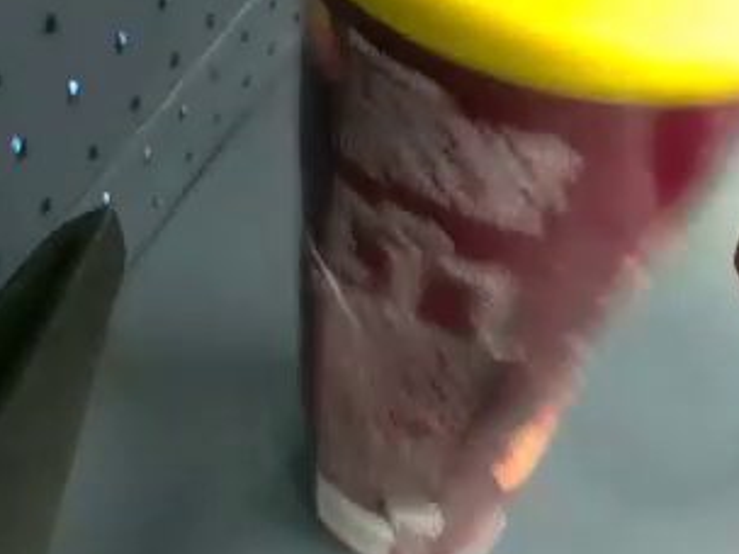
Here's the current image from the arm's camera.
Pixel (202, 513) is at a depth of 0.25 m.
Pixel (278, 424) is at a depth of 0.27 m.
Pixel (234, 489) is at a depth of 0.25 m.
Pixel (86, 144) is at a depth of 0.26 m.
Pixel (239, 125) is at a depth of 0.35 m.
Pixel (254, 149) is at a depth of 0.34 m.
